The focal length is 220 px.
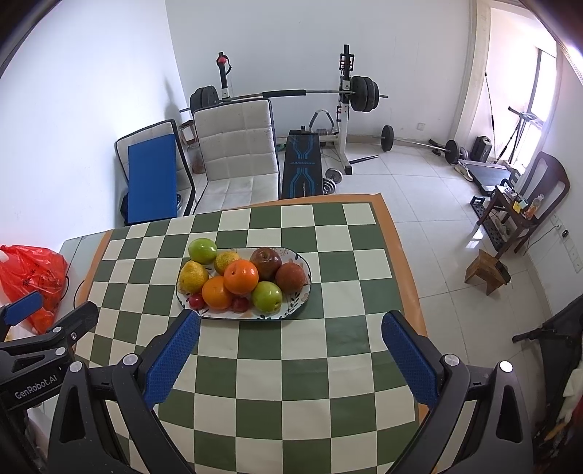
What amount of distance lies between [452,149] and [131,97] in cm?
299.6

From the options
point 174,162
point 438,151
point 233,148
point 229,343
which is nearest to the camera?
point 229,343

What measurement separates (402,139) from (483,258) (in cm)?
173.2

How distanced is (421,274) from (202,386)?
4.356 ft

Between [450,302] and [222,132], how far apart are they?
160.3 centimetres

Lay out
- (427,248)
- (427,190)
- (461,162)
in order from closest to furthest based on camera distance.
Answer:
(427,248) → (427,190) → (461,162)

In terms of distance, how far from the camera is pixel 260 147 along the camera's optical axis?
41.16 inches

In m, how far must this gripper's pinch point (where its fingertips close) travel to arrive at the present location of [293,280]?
0.263

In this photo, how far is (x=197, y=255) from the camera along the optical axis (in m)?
0.423

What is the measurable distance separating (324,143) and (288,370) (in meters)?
2.219

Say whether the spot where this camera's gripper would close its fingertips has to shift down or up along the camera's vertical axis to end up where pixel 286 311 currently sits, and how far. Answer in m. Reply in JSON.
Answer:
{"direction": "down", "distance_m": 0.078}

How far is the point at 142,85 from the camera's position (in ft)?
3.254

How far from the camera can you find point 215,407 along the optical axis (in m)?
0.304

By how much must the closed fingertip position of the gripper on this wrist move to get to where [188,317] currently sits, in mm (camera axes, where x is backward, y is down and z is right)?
(27, -1, -52)

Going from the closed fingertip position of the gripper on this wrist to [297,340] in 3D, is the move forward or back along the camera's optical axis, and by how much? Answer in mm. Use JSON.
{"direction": "forward", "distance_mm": 249}

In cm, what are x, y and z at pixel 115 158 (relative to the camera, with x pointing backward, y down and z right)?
(-91.2, -50.6, -98.9)

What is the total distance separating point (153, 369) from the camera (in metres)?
0.064

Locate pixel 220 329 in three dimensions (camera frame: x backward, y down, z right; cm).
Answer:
(-39.5, 15.6, -13.3)

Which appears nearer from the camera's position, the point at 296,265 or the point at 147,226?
the point at 296,265

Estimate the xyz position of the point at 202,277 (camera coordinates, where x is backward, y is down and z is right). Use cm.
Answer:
(-40.3, 5.7, -16.7)

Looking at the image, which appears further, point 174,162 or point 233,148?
point 233,148

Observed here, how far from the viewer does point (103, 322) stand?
392 mm

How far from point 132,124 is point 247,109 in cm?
82.0

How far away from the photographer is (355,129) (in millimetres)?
2086

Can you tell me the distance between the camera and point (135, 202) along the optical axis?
0.943 metres

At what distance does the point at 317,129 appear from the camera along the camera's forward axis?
6.525 feet

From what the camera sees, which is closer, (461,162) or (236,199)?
(236,199)
